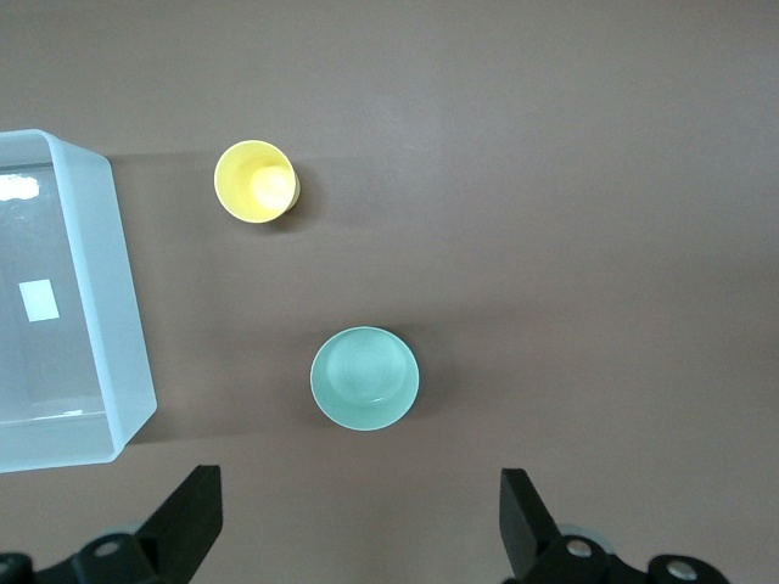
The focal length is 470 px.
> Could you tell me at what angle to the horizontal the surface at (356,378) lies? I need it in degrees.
2°
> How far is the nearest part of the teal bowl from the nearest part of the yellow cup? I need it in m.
0.148 meters
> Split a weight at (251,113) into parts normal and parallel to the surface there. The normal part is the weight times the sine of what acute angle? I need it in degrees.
90°
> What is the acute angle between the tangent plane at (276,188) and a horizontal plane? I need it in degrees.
2°
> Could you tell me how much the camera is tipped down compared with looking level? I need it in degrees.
80°
